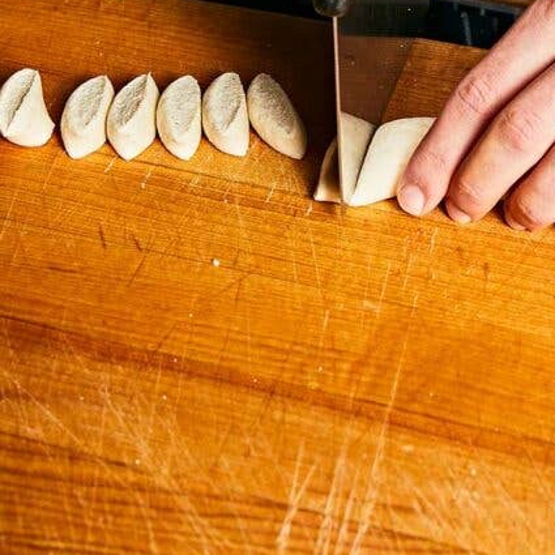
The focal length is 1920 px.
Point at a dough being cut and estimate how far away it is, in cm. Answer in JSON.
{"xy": [349, 159], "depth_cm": 75.0}
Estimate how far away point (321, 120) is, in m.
0.804
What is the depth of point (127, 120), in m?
0.780
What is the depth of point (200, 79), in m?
0.820
